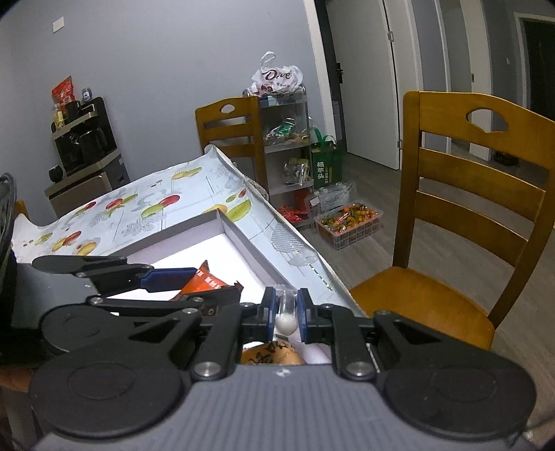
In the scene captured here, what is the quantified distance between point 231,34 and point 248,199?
136.1 cm

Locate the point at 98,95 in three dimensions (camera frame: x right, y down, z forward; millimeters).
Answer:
(-1086, -801, 1074)

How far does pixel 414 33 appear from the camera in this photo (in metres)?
1.40

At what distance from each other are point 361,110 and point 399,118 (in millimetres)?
502

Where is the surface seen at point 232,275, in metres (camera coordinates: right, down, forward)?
(-0.054, 0.047, 0.270)

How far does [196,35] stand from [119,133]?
73.9 cm

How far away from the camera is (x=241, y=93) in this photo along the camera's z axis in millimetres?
1364

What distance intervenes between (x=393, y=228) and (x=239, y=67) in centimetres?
137.0

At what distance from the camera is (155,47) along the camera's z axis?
106.5 cm

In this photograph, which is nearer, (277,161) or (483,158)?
(277,161)

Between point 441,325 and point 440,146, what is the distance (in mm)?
2157

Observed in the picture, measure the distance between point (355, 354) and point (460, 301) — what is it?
651mm

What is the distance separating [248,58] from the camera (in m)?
1.27

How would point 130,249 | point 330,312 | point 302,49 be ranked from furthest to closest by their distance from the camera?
point 302,49 → point 130,249 → point 330,312

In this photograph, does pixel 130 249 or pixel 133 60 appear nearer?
pixel 130 249

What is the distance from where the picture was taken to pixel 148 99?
1.21 meters

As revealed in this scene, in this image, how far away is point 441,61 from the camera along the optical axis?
5.189ft

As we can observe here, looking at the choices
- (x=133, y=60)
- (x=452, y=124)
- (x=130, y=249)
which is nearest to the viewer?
(x=130, y=249)

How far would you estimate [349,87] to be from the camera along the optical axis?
2.40m

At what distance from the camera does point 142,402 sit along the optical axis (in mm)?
37

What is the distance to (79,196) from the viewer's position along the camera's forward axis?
38.72 inches

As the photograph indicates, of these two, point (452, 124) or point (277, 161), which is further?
point (277, 161)

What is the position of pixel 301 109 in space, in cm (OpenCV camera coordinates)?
(10.8, -70.2, 138.1)
